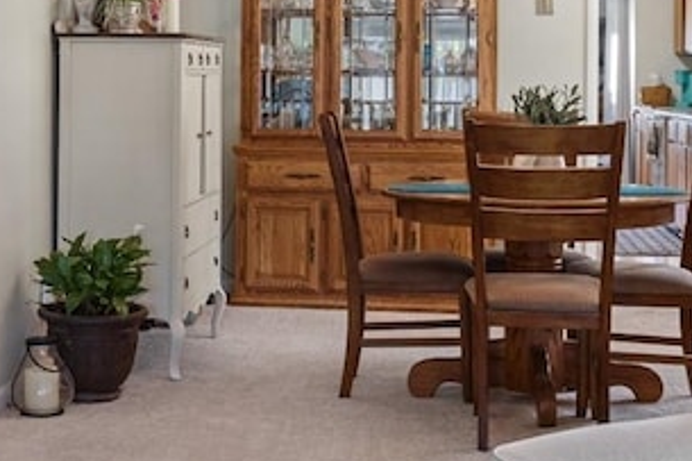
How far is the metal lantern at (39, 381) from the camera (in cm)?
452.0
